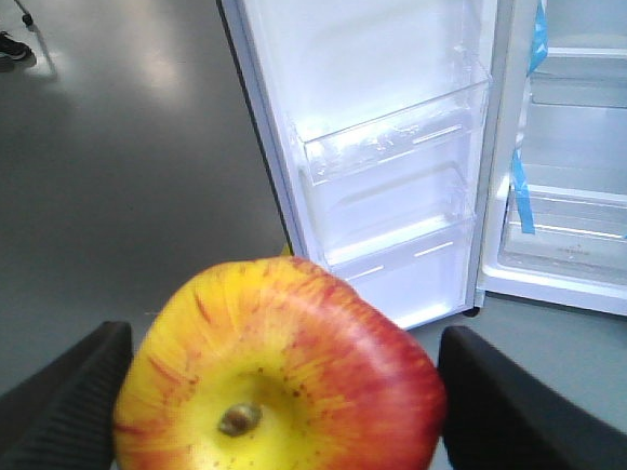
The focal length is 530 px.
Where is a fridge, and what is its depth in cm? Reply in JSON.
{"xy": [447, 128], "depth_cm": 78.5}
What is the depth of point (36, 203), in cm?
200.0
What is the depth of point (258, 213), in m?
1.74
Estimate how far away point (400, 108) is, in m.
0.81
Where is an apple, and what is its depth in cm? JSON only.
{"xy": [274, 391], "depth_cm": 10.2}
